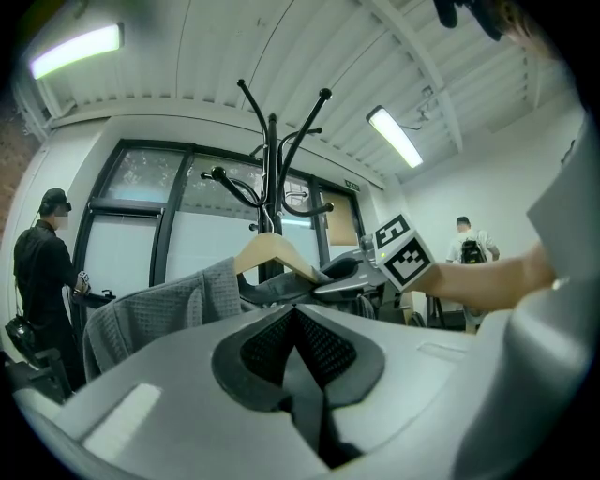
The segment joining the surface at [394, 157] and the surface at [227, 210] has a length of 2.59 meters.
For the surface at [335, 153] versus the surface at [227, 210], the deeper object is the surface at [335, 153].
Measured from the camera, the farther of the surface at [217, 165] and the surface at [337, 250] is the surface at [337, 250].
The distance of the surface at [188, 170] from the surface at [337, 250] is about 2.03 meters.
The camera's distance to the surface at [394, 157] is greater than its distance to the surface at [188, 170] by 0.70 meters.
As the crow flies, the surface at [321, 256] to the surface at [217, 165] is 1.59 meters.
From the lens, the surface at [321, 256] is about 1.67 meters away.
